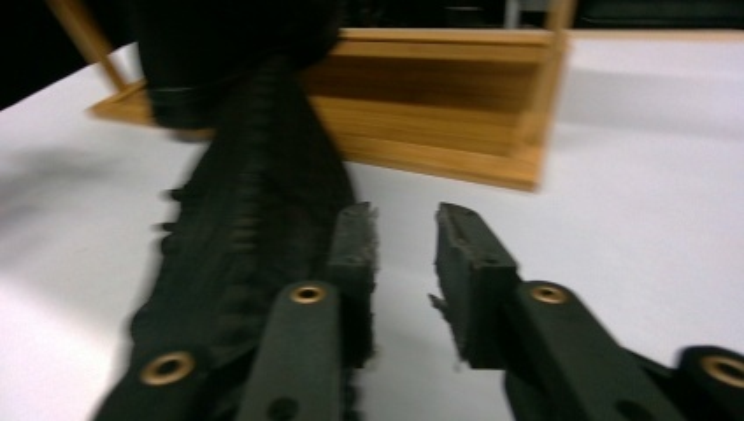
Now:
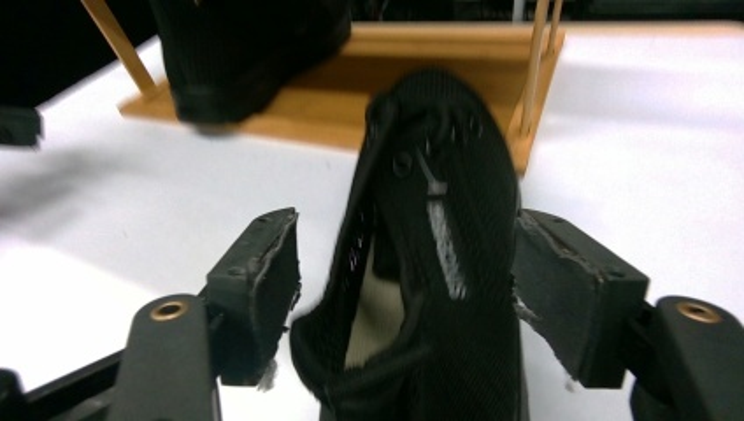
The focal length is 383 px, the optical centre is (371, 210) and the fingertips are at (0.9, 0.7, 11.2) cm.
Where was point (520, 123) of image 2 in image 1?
[525, 132]
